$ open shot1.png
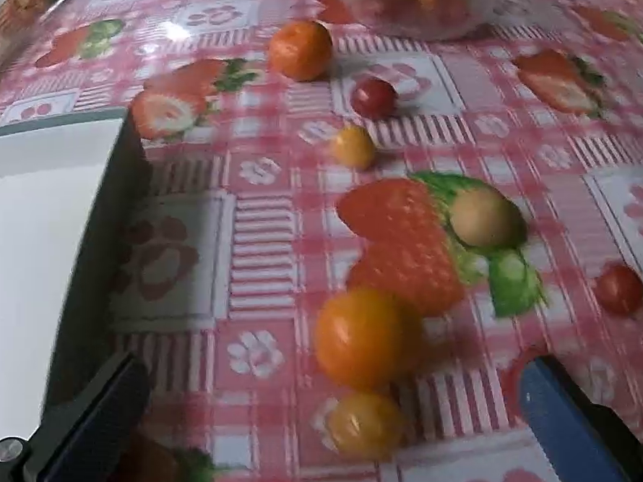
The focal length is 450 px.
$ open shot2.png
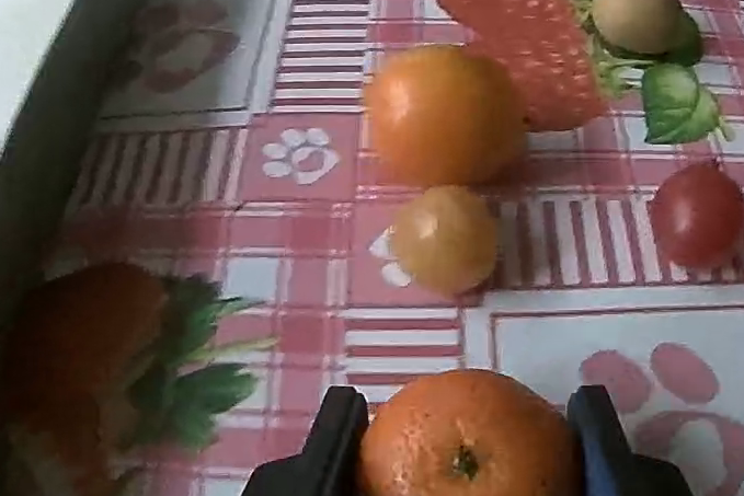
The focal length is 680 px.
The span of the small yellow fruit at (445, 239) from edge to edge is 2.3 centimetres.
